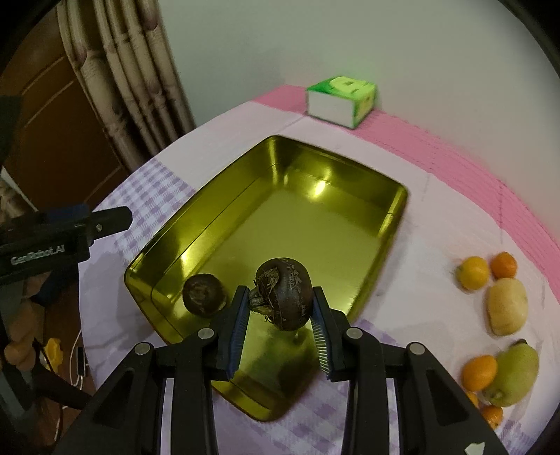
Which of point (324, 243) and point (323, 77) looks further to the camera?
point (323, 77)

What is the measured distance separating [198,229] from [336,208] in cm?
15.2

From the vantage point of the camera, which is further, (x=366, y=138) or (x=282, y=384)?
(x=366, y=138)

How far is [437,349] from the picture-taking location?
0.139 meters

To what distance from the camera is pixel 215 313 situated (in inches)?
6.75

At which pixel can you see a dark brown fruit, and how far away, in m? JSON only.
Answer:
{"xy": [285, 292], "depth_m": 0.099}

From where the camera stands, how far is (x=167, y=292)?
0.194m

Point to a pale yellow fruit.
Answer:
(508, 305)

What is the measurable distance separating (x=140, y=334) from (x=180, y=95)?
1.062m

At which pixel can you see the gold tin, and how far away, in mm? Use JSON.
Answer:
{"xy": [368, 224], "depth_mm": 216}

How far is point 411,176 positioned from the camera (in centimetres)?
25.3

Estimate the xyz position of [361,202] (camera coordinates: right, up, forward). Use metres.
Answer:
(0.095, 0.041, 0.232)

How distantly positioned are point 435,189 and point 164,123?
1093 millimetres

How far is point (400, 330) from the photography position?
0.156m

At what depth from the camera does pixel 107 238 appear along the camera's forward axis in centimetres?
24.3

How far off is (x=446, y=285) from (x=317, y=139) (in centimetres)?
27.0

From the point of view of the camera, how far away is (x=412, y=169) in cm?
26.2

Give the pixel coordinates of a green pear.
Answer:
(515, 375)

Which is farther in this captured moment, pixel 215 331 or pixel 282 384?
pixel 282 384

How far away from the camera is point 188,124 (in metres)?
0.933

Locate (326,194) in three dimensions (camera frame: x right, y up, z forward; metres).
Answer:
(0.055, 0.051, 0.242)
